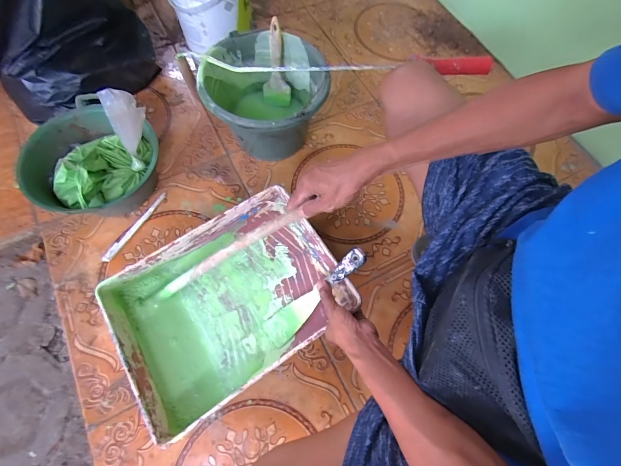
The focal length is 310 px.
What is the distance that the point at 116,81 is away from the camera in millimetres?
732

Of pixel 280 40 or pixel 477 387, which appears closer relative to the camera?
pixel 477 387

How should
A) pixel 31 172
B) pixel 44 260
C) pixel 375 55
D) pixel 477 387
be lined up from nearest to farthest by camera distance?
pixel 477 387, pixel 31 172, pixel 44 260, pixel 375 55

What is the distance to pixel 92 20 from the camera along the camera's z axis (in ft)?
2.125

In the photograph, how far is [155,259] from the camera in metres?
0.544

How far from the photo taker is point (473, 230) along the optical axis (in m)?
0.398

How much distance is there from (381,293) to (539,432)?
0.366m

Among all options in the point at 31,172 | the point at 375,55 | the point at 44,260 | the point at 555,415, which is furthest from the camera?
the point at 375,55

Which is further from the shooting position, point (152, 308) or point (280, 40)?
point (280, 40)

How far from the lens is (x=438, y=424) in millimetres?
290

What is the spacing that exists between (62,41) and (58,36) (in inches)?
0.41

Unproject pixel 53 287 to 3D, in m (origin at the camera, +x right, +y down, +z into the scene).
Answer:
(-0.488, 0.104, 0.601)

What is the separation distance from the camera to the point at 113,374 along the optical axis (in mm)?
541

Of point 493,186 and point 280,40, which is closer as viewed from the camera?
point 493,186

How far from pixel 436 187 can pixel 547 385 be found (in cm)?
28.7

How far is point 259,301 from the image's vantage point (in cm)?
53.9

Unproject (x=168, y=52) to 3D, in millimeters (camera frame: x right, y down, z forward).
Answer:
(-386, -492, 860)

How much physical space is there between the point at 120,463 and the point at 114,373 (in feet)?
0.446

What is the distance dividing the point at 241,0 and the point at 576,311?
83.6cm

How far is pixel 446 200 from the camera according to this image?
0.430 metres

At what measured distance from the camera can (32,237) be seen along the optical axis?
2.128 ft

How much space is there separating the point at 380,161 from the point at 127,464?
0.597 m

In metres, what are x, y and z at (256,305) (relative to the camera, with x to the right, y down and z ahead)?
(-0.092, 0.125, 0.537)
